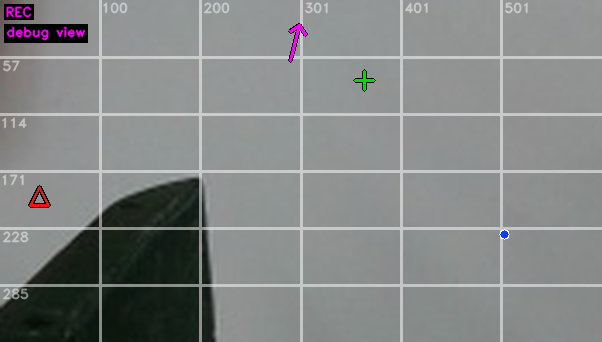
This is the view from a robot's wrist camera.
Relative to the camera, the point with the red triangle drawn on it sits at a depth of 220 mm.
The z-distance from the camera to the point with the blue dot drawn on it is 216 mm.
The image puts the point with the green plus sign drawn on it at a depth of 246 mm.
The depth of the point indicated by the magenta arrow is 259 mm.
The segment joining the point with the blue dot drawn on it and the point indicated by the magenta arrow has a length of 101 mm.
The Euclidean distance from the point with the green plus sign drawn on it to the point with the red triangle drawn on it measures 104 mm.
